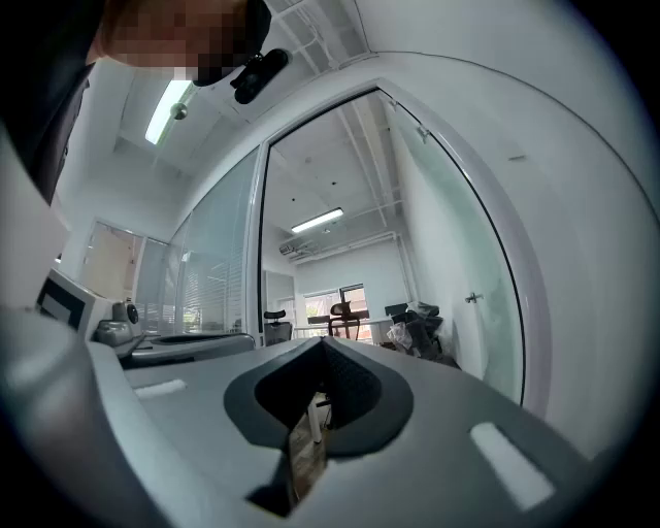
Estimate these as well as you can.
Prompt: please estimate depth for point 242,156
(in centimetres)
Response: Somewhere near 116.9 cm.

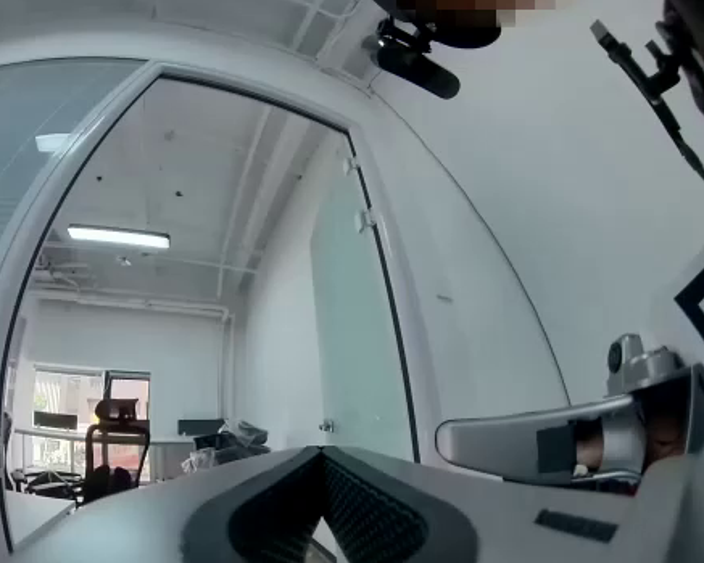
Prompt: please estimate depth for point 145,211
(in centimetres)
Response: Somewhere near 272.4 cm.

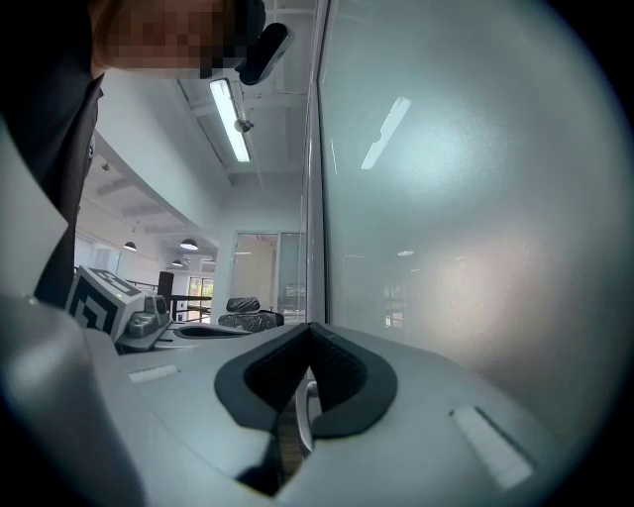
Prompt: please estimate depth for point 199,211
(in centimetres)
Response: Somewhere near 230.7 cm.

